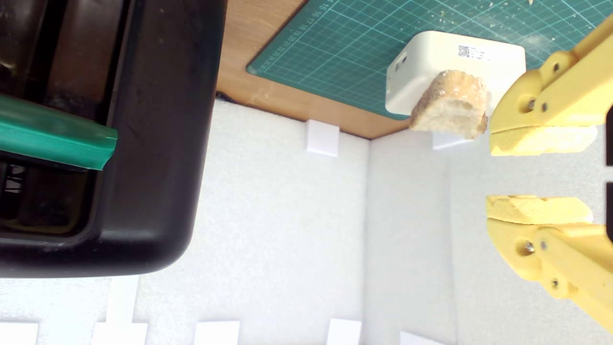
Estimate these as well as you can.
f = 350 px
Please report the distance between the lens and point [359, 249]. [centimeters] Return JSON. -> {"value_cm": 73.4}
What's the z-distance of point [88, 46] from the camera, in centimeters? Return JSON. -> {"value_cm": 19.0}
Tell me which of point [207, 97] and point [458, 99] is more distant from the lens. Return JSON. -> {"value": "point [458, 99]"}
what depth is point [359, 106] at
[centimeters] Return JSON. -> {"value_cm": 61.1}
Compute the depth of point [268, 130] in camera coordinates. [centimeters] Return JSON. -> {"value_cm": 66.9}
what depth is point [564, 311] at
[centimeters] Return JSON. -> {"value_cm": 42.1}
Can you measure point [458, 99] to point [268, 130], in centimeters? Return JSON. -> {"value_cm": 36.8}
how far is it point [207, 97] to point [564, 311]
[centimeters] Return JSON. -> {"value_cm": 47.7}
